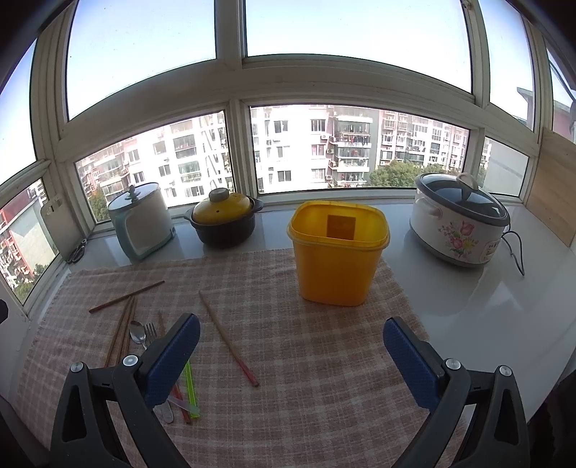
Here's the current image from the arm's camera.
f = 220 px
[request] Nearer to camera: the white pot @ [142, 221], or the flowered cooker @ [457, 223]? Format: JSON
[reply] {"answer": "flowered cooker"}
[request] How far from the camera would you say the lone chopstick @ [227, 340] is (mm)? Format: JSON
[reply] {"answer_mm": 312}
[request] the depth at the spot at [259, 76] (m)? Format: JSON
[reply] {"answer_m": 0.414}
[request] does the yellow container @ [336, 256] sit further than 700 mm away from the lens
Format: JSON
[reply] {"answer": false}
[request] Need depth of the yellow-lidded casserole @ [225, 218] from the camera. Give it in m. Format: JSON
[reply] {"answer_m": 0.462}
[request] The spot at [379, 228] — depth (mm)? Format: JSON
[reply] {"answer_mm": 326}
